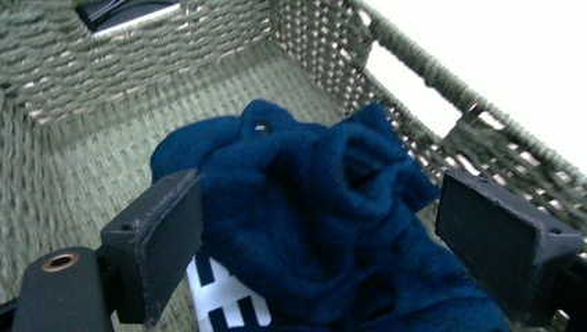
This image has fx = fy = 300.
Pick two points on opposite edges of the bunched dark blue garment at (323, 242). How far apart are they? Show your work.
Real size: about 12.3 cm
Opposite edges: (256, 290), (424, 173)
Size in the image = sqrt((424 - 256)^2 + (290 - 173)^2) = 205 px
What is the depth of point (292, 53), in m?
0.32
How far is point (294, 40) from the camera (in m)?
0.31
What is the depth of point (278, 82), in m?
0.32
